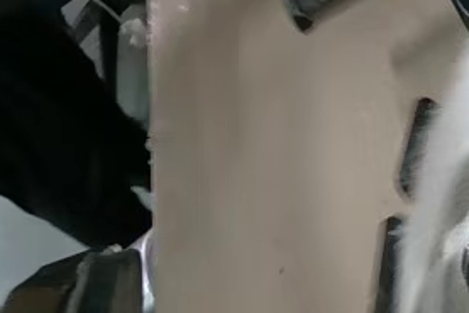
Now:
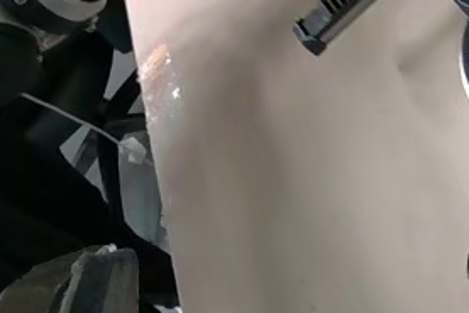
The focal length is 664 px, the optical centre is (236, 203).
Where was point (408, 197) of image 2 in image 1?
[370, 200]
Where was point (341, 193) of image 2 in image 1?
[309, 177]
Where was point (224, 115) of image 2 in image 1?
[215, 60]
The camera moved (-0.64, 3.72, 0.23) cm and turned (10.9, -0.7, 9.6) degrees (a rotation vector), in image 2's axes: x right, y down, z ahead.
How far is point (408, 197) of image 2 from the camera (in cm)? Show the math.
Same point in image 1: (370, 200)
Lens distortion: small
With the camera's turn undone = (370, 200) rotated by (-10.9, 0.7, -9.6) degrees = (389, 304)
Disparity in y = 304 - 197 = 107 px
Pixels from centre = 304 - 203 = 101 px
Depth = (focal length × move down - pixels from centre × move ahead) / disparity = (664 × 3.72 - 101 × 0.23) / 107 = (2470.08 - 23.23) / 107 = 2446.85 / 107 = 22.9 cm
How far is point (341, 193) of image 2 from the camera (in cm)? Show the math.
Same point in image 1: (309, 177)
Lens distortion: small
With the camera's turn undone = (309, 177) rotated by (-10.9, 0.7, -9.6) degrees = (323, 291)
Disparity in y = 291 - 193 = 98 px
Pixels from centre = 291 - 203 = 88 px
Depth = (focal length × move down - pixels from centre × move ahead) / disparity = (664 × 3.72 - 88 × 0.23) / 98 = (2470.08 - 20.24) / 98 = 2449.84 / 98 = 25.0 cm
